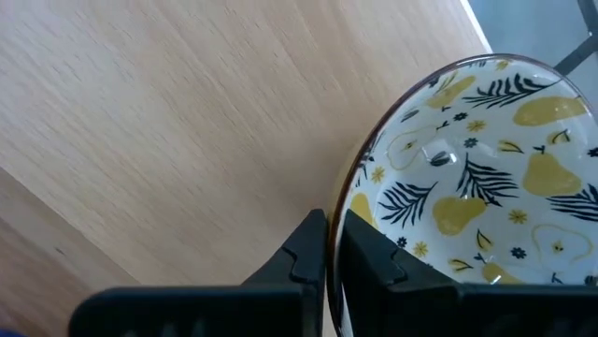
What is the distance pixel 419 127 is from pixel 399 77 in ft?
0.152

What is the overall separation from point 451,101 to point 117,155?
0.133 metres

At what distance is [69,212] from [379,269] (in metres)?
0.127

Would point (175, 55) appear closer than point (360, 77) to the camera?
Yes

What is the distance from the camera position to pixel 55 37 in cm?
11.2

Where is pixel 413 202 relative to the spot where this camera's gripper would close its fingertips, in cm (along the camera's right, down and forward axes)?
(3.7, -0.4, 2.2)

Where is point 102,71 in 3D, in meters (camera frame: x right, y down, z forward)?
(-0.080, -0.039, 0.118)

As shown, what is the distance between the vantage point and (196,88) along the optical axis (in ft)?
0.420

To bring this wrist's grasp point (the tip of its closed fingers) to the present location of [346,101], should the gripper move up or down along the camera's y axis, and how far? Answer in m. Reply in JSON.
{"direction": "up", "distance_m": 0.051}

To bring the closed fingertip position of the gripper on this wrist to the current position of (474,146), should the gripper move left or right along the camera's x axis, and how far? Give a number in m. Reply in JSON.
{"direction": "right", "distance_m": 0.063}

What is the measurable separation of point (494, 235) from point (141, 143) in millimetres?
159

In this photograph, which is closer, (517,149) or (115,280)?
(517,149)

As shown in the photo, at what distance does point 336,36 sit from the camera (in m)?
0.141

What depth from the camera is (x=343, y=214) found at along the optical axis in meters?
0.094

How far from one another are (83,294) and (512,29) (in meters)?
1.469

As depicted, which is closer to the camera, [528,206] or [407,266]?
[407,266]

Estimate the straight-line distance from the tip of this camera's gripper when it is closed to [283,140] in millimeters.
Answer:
50

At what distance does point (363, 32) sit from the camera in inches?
5.66

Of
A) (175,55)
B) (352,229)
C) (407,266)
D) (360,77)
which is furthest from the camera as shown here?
(360,77)

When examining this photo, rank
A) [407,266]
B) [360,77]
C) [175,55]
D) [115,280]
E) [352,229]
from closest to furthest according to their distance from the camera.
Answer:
1. [407,266]
2. [352,229]
3. [175,55]
4. [360,77]
5. [115,280]

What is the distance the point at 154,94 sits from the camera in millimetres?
124

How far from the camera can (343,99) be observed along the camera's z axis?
0.147 metres

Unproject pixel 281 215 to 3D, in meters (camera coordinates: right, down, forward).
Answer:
(-0.011, 0.022, 0.147)

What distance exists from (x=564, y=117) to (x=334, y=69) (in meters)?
0.094

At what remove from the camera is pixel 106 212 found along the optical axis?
126 millimetres

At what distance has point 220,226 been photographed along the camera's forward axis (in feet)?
0.459

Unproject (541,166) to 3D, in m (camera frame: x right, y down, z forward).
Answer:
(0.099, -0.001, 0.125)
